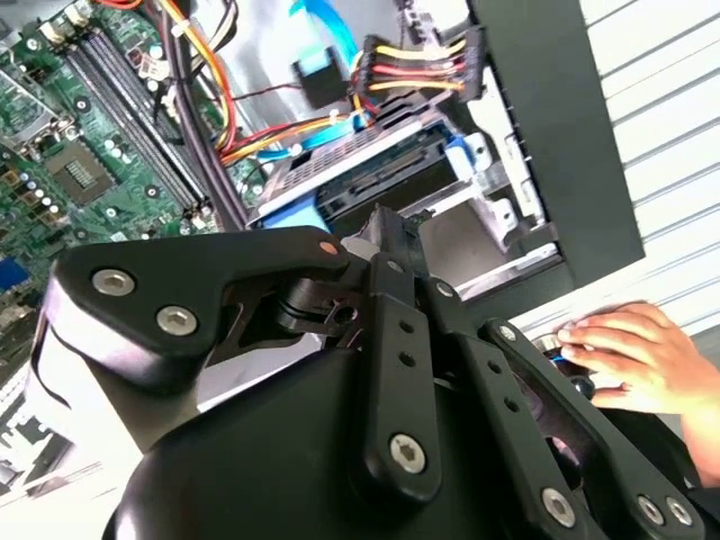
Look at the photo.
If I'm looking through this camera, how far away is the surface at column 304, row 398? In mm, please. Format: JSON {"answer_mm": 73}
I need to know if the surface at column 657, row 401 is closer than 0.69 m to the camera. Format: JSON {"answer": true}
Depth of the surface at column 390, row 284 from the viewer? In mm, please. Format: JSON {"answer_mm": 110}
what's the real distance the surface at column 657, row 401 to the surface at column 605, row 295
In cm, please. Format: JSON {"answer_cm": 11}
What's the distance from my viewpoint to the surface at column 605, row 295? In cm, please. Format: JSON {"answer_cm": 43}
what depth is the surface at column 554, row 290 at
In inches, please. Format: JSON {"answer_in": 9}
